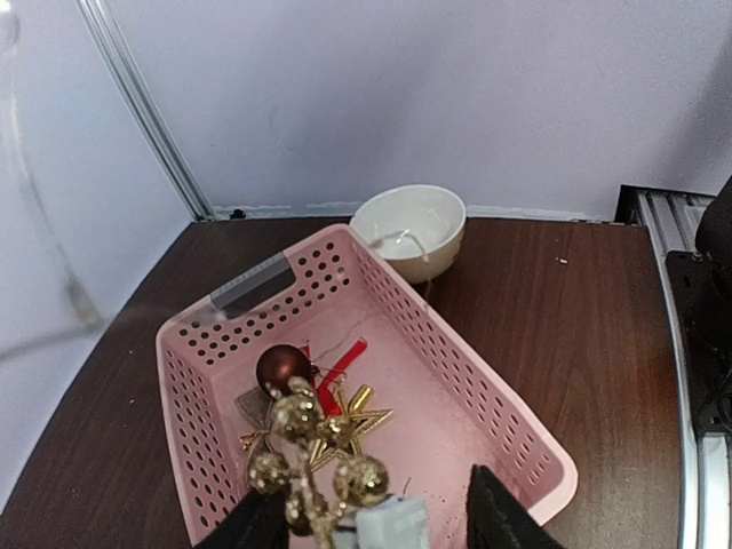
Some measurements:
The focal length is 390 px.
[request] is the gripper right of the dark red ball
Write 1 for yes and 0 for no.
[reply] 1
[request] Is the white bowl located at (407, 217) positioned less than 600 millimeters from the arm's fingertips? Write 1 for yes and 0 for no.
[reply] 1
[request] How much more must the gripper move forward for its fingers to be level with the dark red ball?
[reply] 191 millimeters ahead.
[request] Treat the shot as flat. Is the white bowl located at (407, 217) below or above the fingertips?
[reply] In the shot, the white bowl located at (407, 217) is above the fingertips.
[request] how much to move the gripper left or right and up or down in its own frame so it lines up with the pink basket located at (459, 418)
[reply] Shift 61 millimeters right and 122 millimeters down.
